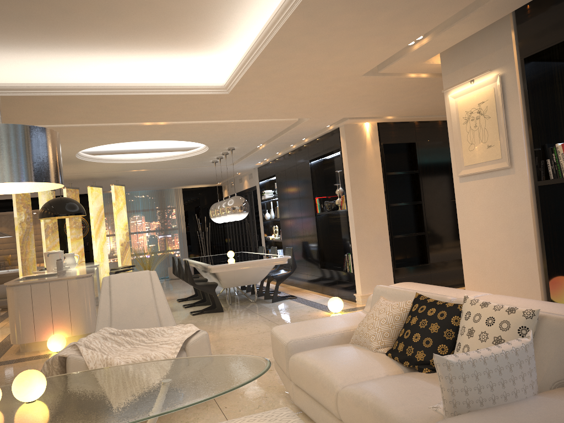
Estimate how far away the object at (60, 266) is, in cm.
653.1
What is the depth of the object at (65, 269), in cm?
750.9
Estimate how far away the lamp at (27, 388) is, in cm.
226.8
